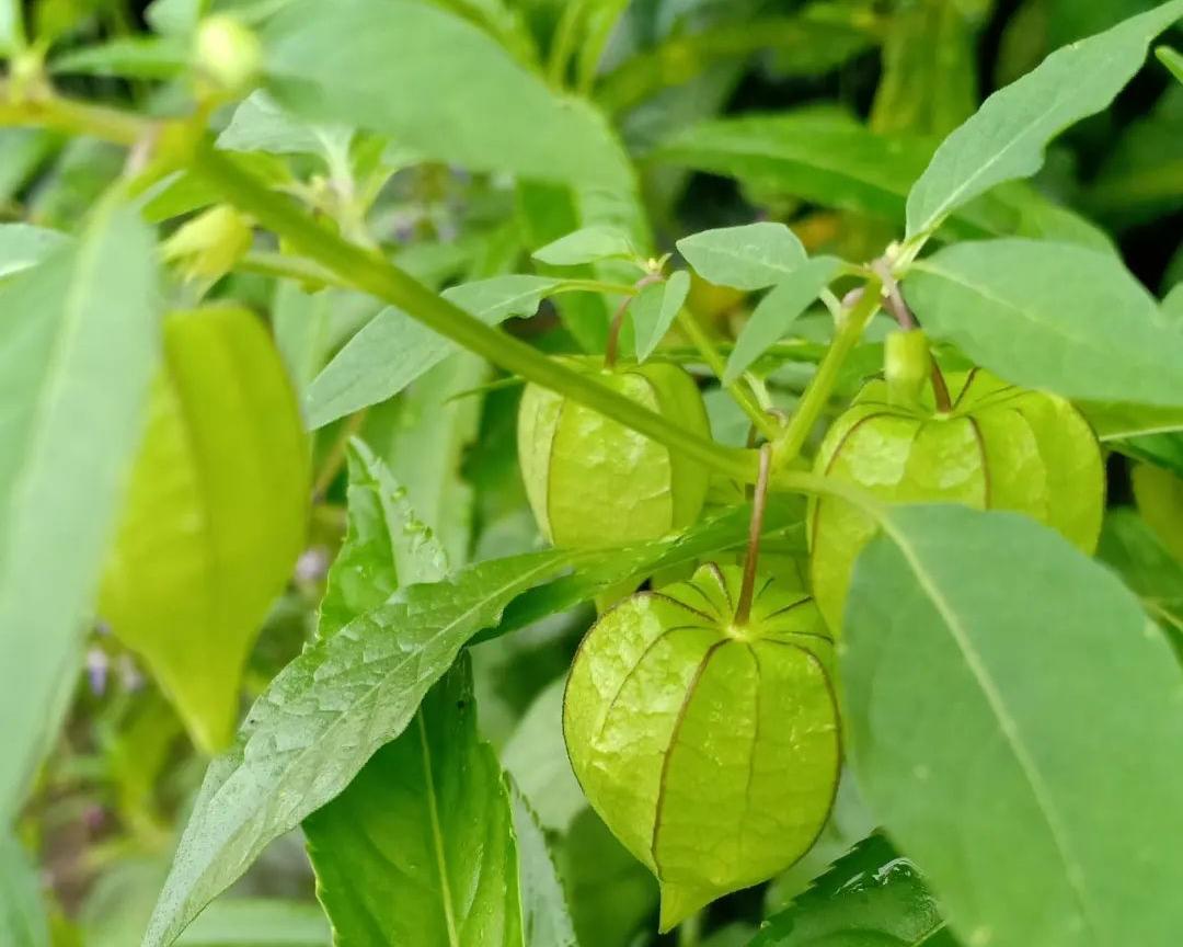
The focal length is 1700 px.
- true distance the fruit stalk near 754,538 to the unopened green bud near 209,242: 5 centimeters
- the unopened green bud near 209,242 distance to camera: 13 centimeters
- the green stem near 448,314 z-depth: 12 centimeters
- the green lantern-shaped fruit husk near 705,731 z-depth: 13 centimeters
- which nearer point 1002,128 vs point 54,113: Point 54,113
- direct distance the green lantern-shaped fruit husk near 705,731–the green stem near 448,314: 4 centimeters
